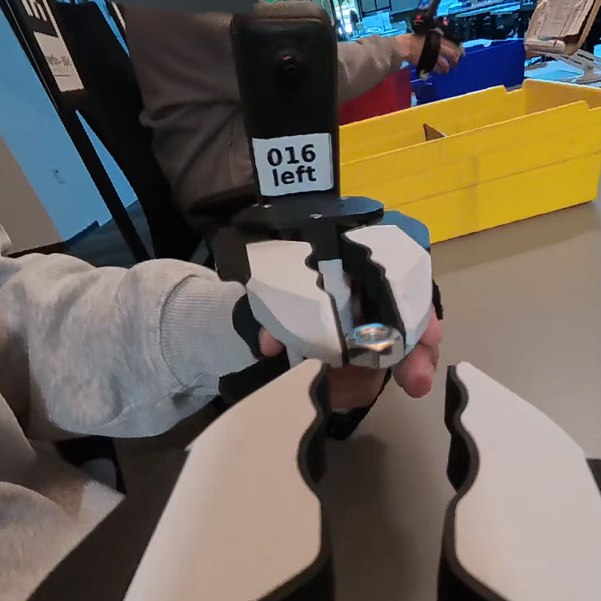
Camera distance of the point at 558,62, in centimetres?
Maybe 141.7 centimetres.
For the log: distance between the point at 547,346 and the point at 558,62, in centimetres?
Best guess: 140.7 centimetres.
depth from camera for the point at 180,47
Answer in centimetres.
It's 98.7 centimetres away.
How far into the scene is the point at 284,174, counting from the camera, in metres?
About 0.277 metres.
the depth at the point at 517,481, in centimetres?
Around 7.9 centimetres.
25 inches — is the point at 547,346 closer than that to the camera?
Yes
